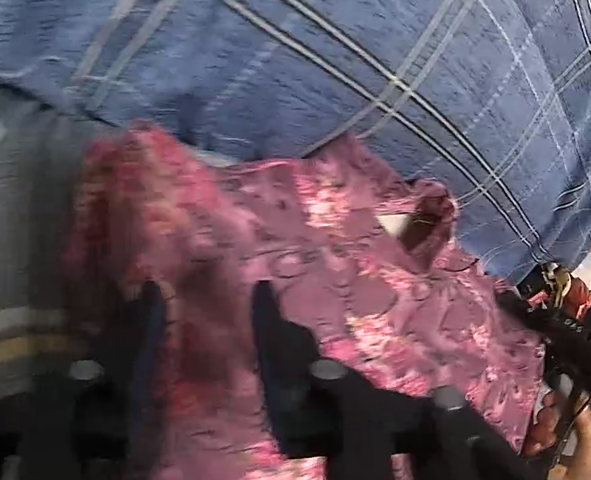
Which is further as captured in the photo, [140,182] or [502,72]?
[502,72]

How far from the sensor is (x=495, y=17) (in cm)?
18.5

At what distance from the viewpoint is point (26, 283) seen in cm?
12.0

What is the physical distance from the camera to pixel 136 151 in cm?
15.0

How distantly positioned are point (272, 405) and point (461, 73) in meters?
0.206

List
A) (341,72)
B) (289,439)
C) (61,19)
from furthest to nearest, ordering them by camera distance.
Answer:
(341,72) → (61,19) → (289,439)

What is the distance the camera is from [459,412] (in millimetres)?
77

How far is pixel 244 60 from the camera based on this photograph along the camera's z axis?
163 millimetres

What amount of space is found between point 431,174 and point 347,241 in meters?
0.091

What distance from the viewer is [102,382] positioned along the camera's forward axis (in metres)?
0.072

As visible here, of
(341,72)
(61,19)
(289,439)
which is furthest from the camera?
(341,72)

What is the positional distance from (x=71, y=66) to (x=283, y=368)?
0.139m

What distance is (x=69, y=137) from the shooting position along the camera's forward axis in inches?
5.81

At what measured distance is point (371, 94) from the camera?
0.200 m

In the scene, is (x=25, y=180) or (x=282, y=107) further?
(x=282, y=107)

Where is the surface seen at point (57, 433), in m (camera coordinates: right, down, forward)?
(-0.040, 0.037, 0.058)

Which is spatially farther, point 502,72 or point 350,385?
point 502,72

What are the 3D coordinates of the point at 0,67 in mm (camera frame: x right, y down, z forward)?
(-115, -67, 119)

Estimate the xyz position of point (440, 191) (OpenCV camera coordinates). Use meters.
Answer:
(0.102, -0.031, 0.267)

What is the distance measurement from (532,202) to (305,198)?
0.933ft

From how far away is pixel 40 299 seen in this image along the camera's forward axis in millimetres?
123

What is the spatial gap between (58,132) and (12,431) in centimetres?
12.8

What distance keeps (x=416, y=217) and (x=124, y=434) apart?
0.240 meters
